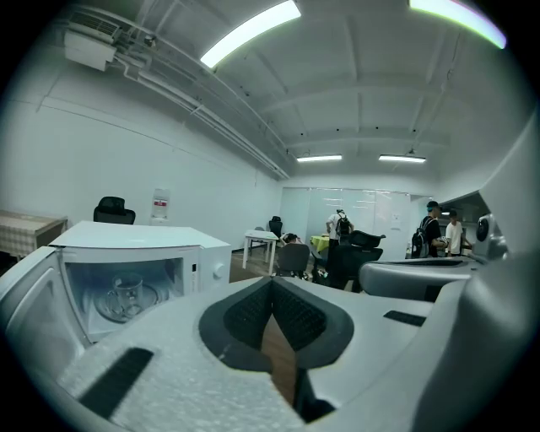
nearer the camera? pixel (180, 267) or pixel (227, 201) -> pixel (180, 267)
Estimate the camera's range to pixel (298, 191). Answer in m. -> 4.54
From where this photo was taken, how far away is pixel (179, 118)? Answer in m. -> 1.73
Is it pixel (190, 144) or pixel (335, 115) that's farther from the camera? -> pixel (335, 115)
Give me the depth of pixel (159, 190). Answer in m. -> 1.64
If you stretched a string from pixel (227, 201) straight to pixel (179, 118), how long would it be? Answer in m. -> 2.03
